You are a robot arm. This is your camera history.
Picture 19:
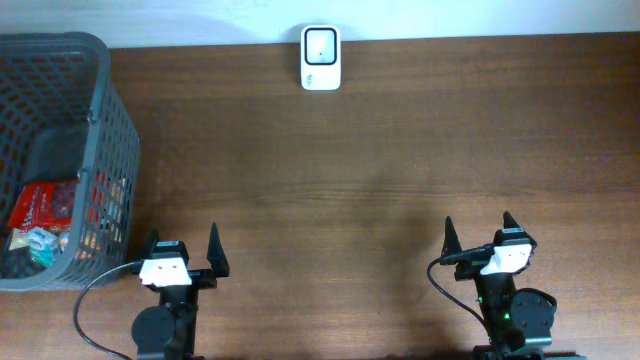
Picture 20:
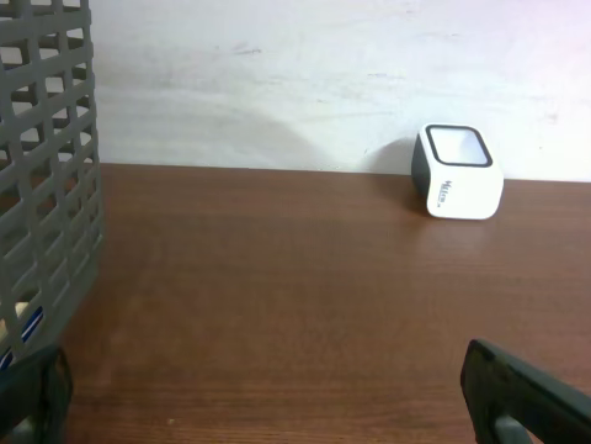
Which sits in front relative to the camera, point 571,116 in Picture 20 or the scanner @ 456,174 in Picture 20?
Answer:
the scanner @ 456,174 in Picture 20
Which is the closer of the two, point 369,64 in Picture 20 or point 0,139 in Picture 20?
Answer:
point 0,139 in Picture 20
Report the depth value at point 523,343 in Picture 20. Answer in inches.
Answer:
13.4in
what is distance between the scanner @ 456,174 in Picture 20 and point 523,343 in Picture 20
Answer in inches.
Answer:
8.7in
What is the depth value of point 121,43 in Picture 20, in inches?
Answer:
21.1in
